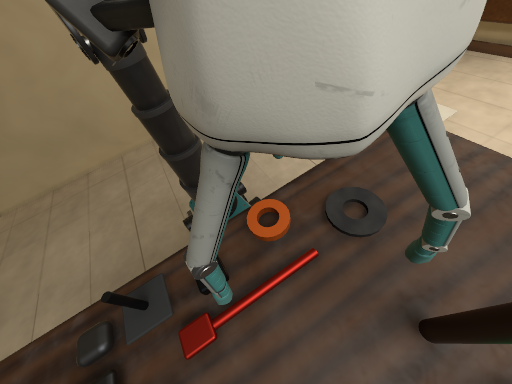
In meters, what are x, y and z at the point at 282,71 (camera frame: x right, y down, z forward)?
(0.004, -0.020, 0.034)

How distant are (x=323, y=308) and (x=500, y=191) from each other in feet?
1.218

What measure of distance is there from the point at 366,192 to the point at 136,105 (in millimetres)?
586

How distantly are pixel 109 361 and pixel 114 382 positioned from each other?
0.153 ft

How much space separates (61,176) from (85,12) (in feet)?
8.665

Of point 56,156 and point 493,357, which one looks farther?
point 56,156

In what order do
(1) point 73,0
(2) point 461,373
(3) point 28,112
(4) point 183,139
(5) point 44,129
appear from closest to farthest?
(1) point 73,0
(2) point 461,373
(4) point 183,139
(3) point 28,112
(5) point 44,129

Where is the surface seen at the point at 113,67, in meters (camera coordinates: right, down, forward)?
(-0.316, -0.276, 0.443)

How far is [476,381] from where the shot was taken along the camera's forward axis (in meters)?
0.227

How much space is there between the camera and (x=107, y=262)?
4.520ft

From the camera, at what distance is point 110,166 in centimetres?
205.7

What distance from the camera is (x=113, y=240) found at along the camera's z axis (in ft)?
4.858

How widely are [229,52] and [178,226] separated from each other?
5.052ft

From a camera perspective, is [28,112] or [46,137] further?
[46,137]

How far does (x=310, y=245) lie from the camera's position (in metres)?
0.354

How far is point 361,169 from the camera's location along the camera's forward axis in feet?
1.412

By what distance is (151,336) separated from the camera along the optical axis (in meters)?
0.317

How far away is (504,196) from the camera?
1.117ft

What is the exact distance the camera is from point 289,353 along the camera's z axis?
272 millimetres

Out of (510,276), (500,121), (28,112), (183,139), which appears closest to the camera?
(510,276)

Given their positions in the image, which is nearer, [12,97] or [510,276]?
[510,276]

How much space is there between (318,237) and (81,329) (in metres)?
0.441

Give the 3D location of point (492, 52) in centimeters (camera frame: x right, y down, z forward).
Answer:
(228.9, -135.0, 193.5)
